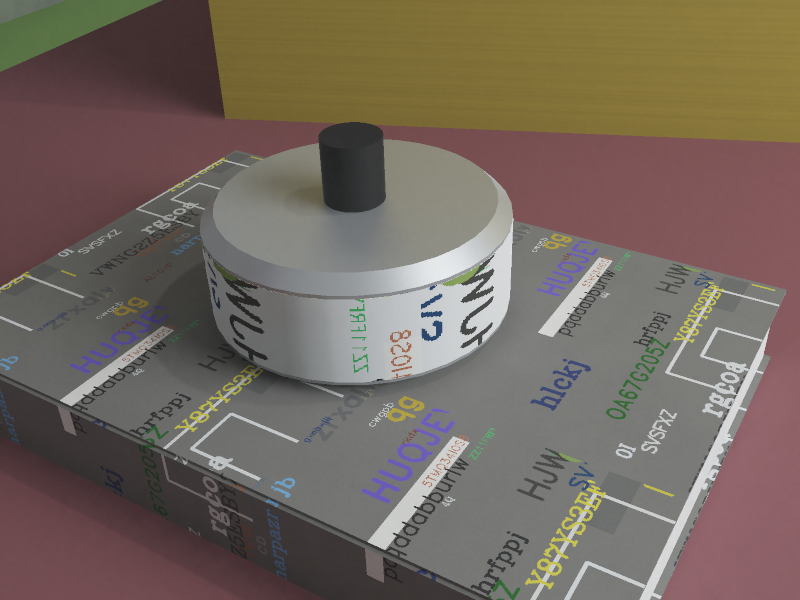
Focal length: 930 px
Query: Which is further into the scene, the can at pixel x=359, y=268 or pixel x=591, y=146?
Result: Pixel x=591, y=146.
Query: Which object lies further away from the lens, pixel x=779, y=58 or the cap at pixel x=352, y=166?
Result: Pixel x=779, y=58.
Query: How far from the camera would you say pixel x=693, y=404 is? [mm]
Result: About 231 mm.
Query: Is pixel x=387, y=413 out past 380 mm from the camera?
Result: No.
Query: At what distance from the camera does pixel x=384, y=106 appear? [mm]
Result: About 439 mm.
Query: Tell me the distance between the camera and pixel x=556, y=236. [mm]
Result: About 301 mm.
